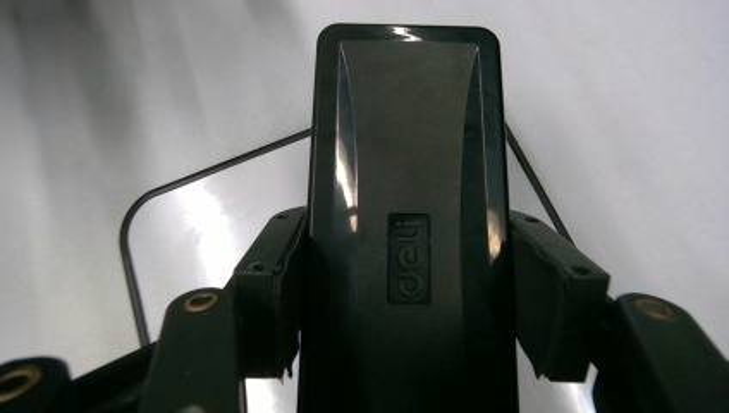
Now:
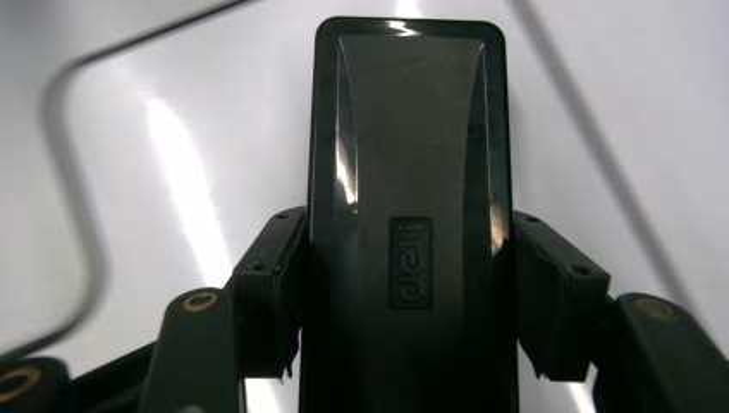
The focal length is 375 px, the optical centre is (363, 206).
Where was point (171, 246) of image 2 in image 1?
hidden
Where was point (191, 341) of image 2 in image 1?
on the gripper
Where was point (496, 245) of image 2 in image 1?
moved
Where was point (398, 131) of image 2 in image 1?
moved
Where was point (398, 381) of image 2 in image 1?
moved
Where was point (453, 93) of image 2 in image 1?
moved
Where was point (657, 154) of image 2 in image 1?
[641, 273]
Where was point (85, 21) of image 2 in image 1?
[152, 156]
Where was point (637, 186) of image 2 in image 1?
hidden
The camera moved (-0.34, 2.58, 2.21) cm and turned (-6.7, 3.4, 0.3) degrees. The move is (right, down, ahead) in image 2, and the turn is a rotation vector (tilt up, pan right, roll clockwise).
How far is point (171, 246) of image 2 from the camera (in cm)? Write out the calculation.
In image 1: hidden, so can't triangulate
Depth by eye ≈ 11.7 cm
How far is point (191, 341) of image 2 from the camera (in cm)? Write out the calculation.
In image 1: it moves with the camera, so can't triangulate
Depth by eye ≈ 5.1 cm
